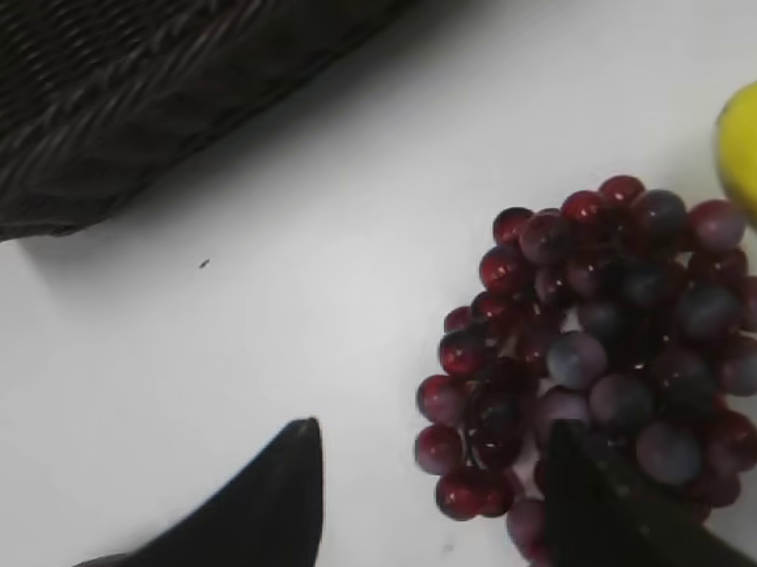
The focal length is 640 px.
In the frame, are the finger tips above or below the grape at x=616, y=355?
Below.
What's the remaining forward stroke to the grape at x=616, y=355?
About 0.104 m.
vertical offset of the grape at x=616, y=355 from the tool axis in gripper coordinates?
Down by 0.027 m.
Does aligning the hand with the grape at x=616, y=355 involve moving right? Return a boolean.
True
